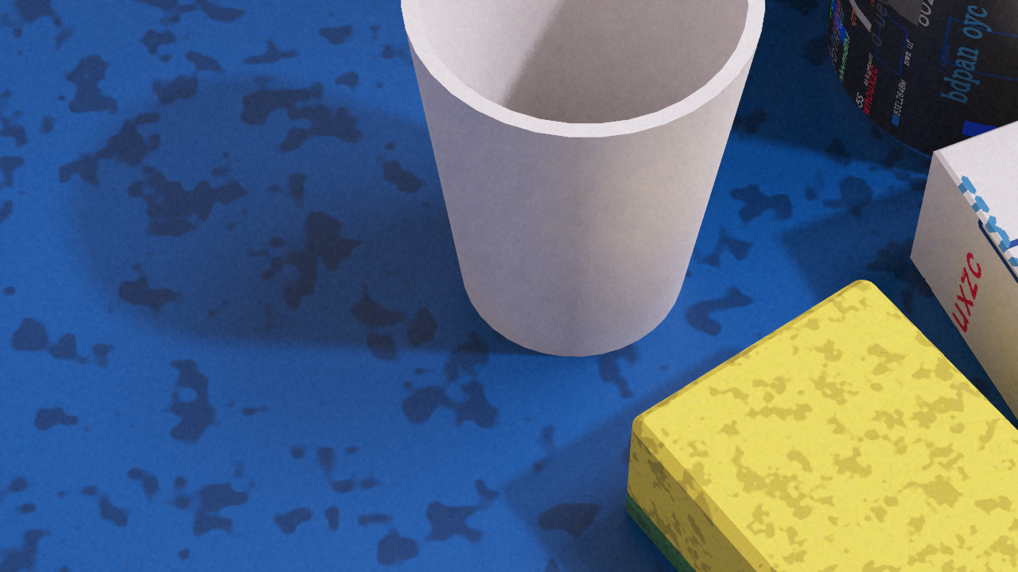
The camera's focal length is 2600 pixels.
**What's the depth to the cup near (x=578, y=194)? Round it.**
Around 46 centimetres.

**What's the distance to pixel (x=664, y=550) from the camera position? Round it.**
Around 49 centimetres.

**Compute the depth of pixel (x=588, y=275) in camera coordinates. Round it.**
About 49 centimetres from the camera.

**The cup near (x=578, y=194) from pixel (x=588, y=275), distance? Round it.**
Approximately 3 centimetres.

